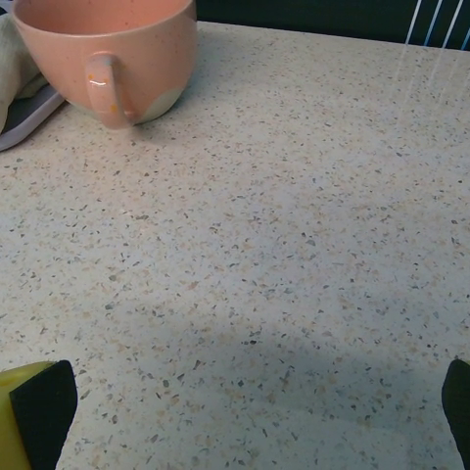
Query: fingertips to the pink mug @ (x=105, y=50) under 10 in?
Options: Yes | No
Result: Yes
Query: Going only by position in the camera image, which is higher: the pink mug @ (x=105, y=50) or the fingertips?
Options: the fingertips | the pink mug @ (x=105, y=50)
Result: the pink mug @ (x=105, y=50)
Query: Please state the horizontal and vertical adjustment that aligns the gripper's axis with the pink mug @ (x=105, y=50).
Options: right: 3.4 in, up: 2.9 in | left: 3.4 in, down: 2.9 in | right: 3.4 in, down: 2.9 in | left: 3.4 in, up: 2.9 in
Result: left: 3.4 in, up: 2.9 in
